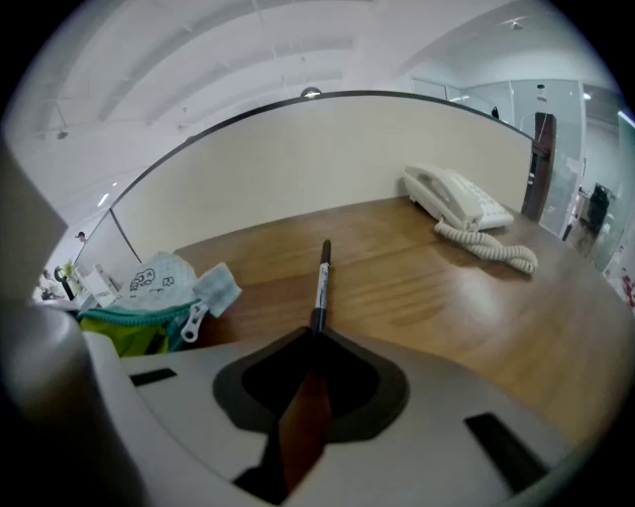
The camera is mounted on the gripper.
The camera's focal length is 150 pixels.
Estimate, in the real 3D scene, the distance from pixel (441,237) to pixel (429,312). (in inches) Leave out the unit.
5.6
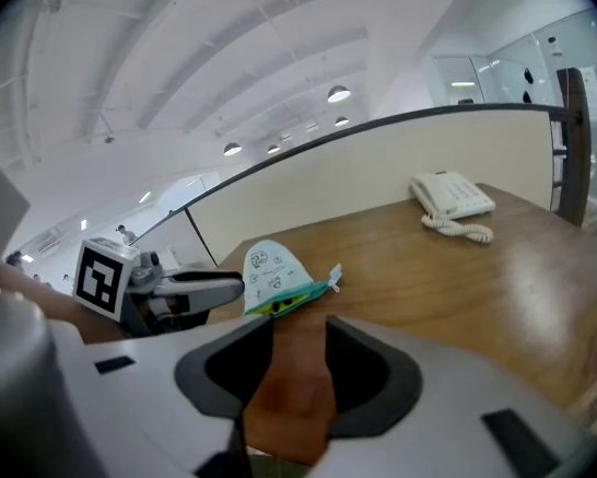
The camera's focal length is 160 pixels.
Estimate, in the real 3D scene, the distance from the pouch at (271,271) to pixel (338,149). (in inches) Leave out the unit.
17.1
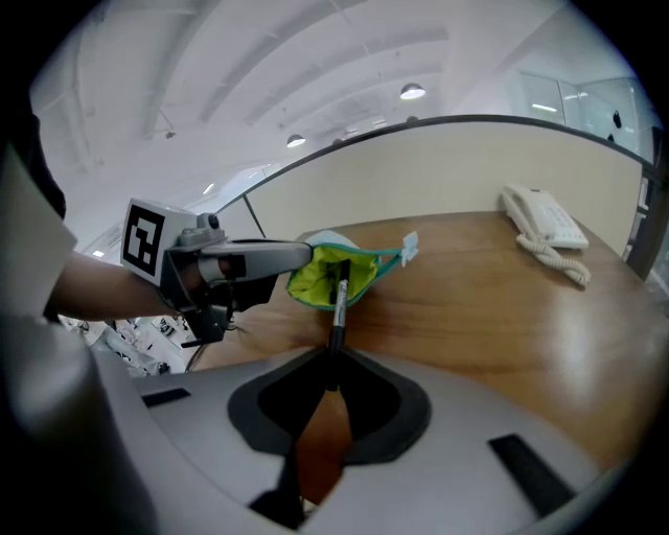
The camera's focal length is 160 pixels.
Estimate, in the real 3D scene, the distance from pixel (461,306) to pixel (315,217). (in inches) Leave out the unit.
22.2
